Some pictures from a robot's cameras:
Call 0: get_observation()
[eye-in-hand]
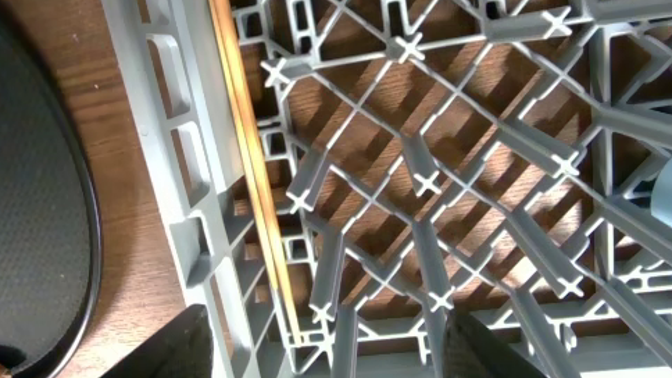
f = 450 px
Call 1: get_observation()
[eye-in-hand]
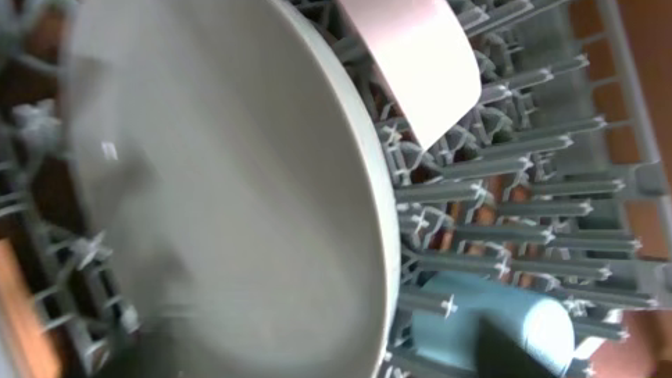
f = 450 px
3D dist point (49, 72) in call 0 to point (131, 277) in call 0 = 14.8 centimetres.
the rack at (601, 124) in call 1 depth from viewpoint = 36.7 centimetres.
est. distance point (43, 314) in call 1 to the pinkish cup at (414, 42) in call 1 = 23.4 centimetres.
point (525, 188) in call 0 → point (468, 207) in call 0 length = 3.5 centimetres.
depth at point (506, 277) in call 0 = 29.3 centimetres.
